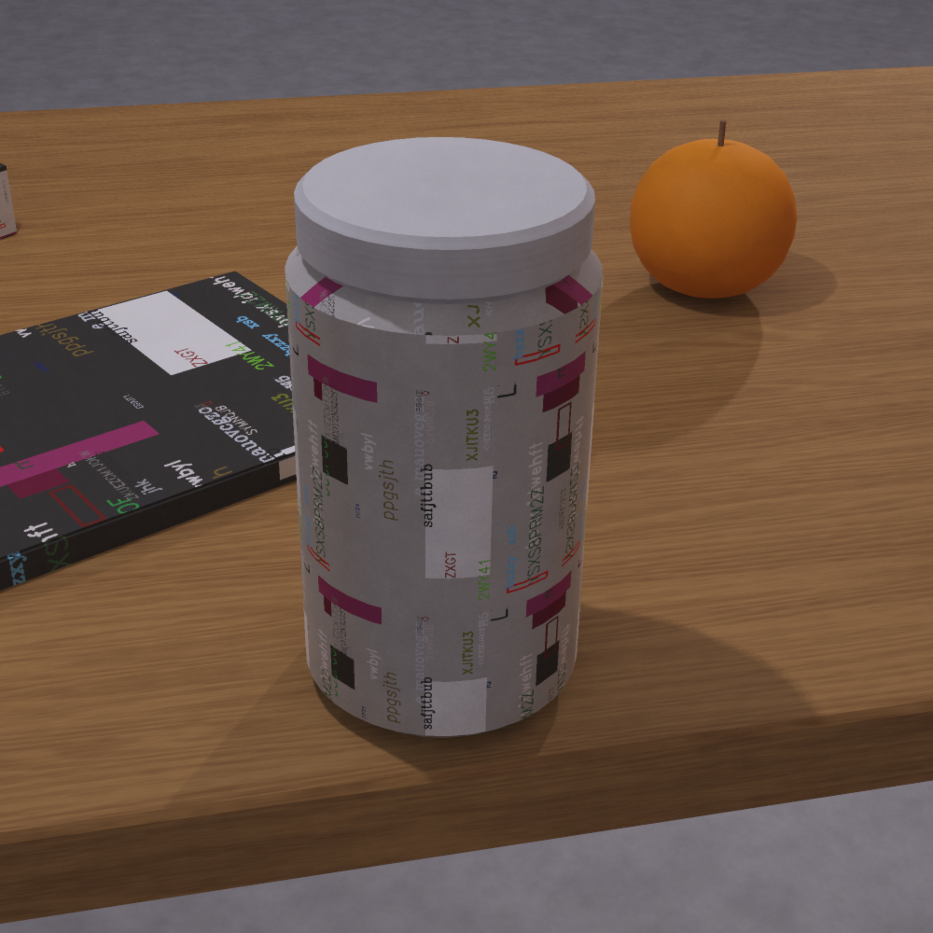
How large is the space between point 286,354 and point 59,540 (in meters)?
0.133

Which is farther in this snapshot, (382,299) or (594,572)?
(594,572)

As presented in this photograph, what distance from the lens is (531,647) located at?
1.154ft

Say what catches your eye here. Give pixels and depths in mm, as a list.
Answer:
- jar [442,426]: 310 mm

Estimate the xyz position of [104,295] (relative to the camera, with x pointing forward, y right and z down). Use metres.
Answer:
(0.591, -0.150, -0.071)

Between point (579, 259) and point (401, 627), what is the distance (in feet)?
0.318

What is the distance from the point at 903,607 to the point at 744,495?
7.0 centimetres

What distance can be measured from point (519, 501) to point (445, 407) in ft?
0.105

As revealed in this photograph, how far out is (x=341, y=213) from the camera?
0.303 metres

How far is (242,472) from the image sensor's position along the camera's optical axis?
455 millimetres

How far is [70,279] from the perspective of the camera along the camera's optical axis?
1.981ft

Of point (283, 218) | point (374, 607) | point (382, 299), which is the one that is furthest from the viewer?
point (283, 218)

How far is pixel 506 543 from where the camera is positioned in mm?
330

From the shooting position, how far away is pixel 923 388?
0.531 m

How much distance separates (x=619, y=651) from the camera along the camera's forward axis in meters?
0.396

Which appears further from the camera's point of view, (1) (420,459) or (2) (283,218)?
(2) (283,218)

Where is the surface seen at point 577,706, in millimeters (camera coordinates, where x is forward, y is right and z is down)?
(376, 29, 63)

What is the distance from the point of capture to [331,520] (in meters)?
0.336
